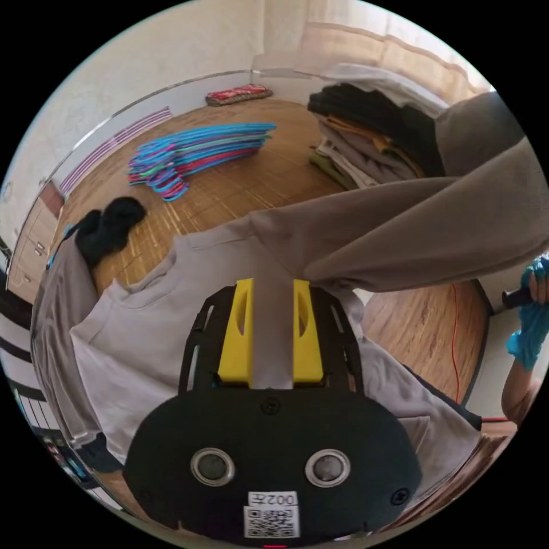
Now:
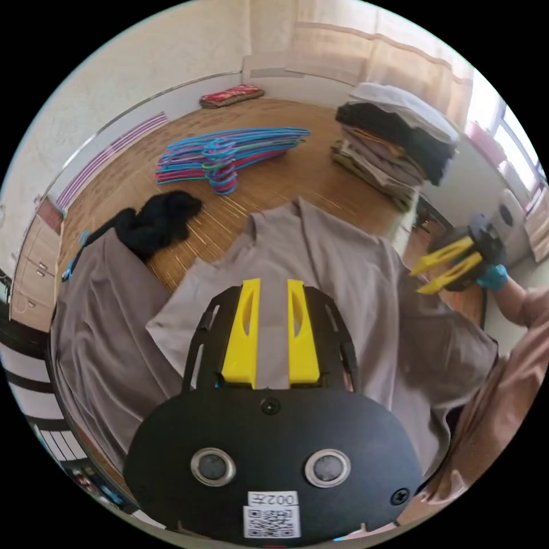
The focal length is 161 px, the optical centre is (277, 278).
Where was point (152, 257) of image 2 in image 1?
[99, 263]
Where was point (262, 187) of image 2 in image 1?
[208, 193]
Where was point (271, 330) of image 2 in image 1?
[156, 366]
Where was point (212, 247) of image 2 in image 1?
[138, 260]
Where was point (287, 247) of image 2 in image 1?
[198, 270]
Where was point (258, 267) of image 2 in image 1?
[161, 291]
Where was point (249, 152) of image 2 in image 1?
[204, 153]
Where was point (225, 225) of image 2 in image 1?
[155, 236]
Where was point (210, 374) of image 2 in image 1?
on the gripper
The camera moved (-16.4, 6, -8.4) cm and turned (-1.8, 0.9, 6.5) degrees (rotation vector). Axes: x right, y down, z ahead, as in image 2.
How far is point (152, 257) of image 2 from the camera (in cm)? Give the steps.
In image 1: (99, 263)
Lens distortion: too large to triangulate
Estimated depth: about 34.8 cm
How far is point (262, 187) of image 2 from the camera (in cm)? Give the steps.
In image 1: (208, 193)
Lens distortion: too large to triangulate
Estimated depth: about 43.6 cm
